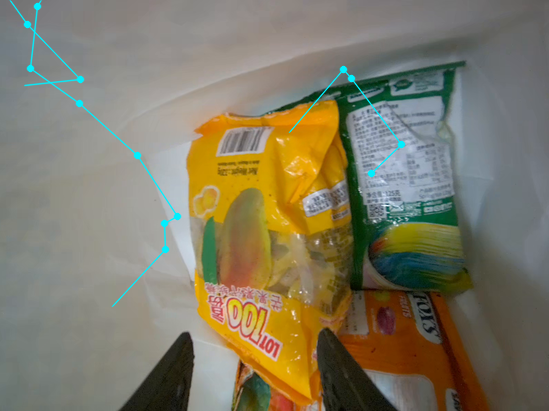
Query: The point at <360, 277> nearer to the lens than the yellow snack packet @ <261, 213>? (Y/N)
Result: N.
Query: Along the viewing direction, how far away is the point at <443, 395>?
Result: Roughly 128 mm.
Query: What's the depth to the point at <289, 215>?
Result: Roughly 134 mm.
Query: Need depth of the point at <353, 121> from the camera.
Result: Roughly 149 mm.
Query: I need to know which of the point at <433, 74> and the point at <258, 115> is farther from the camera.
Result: The point at <258, 115>.
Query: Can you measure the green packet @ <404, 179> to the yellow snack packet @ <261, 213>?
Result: Roughly 89 mm.
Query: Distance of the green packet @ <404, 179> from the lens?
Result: Roughly 147 mm.
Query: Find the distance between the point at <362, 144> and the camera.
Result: Roughly 150 mm.
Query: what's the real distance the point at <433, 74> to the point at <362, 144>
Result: Roughly 47 mm.
